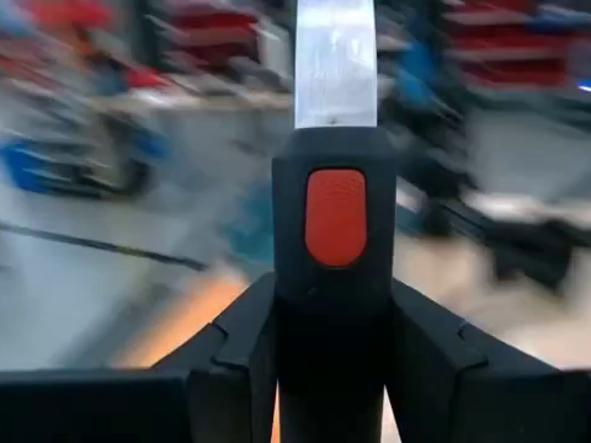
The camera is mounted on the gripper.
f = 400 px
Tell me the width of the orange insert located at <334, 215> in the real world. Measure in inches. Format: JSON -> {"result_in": 0.5}
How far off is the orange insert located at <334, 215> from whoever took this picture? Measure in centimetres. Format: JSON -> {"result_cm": 8.4}
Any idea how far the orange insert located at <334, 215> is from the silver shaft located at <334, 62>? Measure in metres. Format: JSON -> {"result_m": 0.047}
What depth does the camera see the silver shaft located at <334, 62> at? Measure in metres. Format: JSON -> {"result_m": 0.106}
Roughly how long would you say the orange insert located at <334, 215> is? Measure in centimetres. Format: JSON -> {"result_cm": 2.1}
